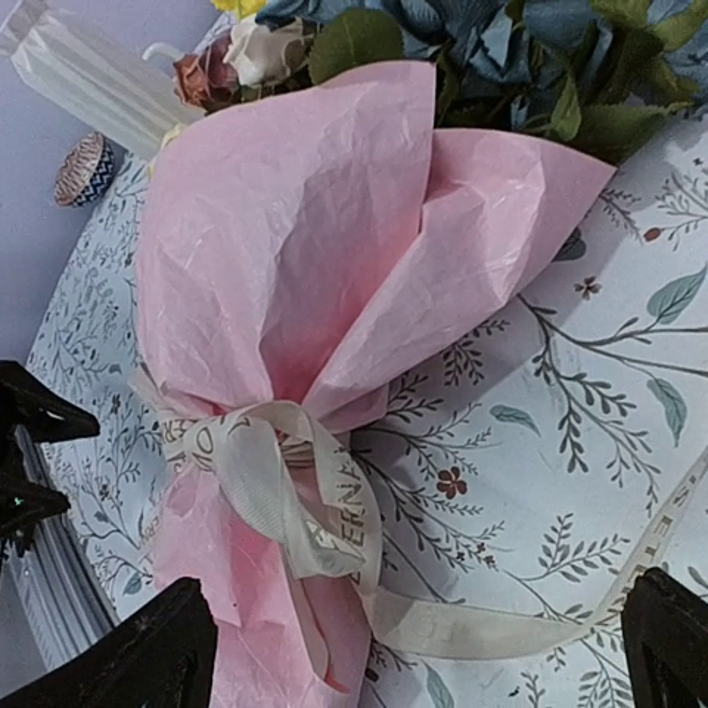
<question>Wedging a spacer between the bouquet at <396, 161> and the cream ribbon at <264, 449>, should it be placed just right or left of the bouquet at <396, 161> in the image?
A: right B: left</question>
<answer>B</answer>
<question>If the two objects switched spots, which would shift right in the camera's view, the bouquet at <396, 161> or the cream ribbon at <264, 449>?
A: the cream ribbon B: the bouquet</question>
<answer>A</answer>
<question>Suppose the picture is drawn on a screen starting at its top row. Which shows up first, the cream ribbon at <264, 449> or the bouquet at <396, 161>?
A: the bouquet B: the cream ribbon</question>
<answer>A</answer>
